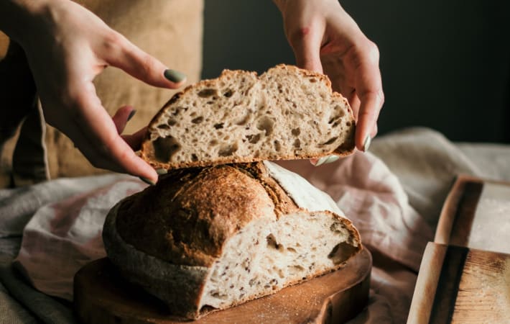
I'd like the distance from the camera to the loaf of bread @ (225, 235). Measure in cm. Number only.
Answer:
63.2
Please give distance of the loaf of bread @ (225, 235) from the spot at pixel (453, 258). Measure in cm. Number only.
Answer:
19.2
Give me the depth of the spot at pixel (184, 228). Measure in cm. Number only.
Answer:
64.6
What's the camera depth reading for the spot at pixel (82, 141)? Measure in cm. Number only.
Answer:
61.4
